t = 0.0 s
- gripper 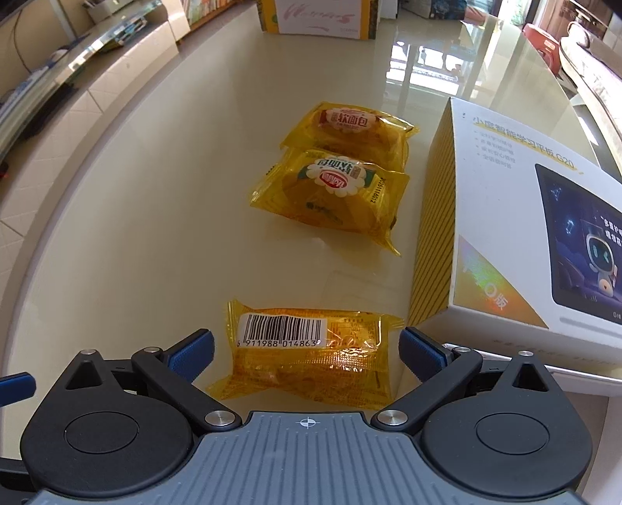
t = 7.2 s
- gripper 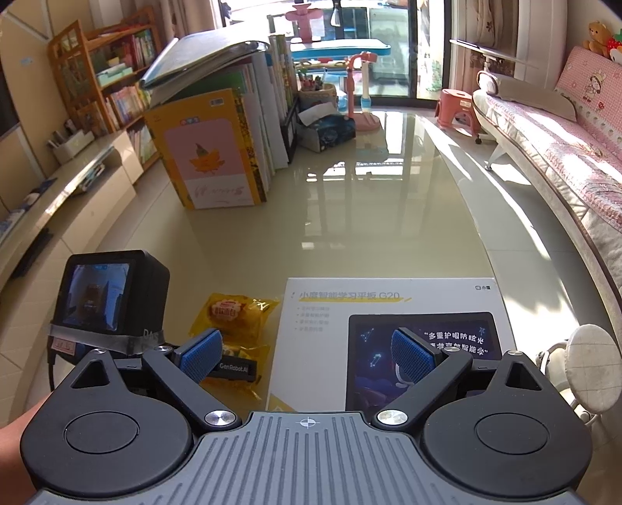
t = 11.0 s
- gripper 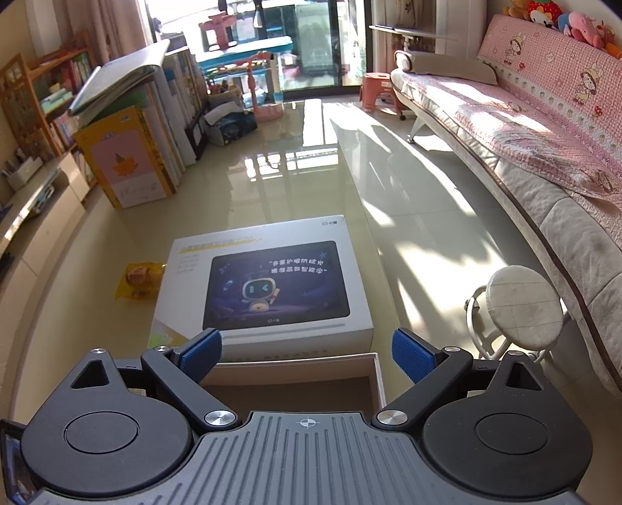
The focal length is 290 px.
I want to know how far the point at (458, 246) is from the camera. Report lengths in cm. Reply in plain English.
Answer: 91.8 cm from the camera.
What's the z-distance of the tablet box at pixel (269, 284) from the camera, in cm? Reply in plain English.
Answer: Its depth is about 32.7 cm.
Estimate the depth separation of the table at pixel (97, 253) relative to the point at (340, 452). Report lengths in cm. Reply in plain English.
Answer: That's about 46.1 cm.
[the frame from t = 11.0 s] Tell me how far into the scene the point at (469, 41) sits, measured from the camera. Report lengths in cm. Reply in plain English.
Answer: Depth: 119.8 cm.
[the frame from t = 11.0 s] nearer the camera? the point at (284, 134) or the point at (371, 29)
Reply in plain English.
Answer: The point at (284, 134), I think.
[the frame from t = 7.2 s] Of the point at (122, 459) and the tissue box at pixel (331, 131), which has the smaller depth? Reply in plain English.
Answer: The nearer one is the point at (122, 459).
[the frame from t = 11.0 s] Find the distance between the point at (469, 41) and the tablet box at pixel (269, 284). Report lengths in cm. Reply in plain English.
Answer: Around 199.6 cm, point to point.
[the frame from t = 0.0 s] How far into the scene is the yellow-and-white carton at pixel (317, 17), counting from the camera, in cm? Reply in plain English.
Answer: It's about 31.7 cm away.
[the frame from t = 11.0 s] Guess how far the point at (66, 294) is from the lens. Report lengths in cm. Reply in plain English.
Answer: Looks like 44.2 cm.
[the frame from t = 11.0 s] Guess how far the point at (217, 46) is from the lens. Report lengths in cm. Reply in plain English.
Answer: 104.8 cm from the camera.
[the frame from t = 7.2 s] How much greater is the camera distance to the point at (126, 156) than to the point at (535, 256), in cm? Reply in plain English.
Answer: Roughly 40.0 cm farther from the camera.
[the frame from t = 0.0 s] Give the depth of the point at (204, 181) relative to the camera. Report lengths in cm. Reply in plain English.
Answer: Estimated at 25.1 cm.
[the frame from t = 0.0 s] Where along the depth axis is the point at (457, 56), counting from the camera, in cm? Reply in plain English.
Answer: It's about 33.2 cm away.
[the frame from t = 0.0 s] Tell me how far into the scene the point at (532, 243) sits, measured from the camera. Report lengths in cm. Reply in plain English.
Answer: It's about 13.6 cm away.
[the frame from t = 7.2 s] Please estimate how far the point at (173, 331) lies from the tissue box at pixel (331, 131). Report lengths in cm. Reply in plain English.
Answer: It comes to 54.9 cm.
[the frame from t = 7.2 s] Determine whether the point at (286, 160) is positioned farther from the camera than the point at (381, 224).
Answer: Yes
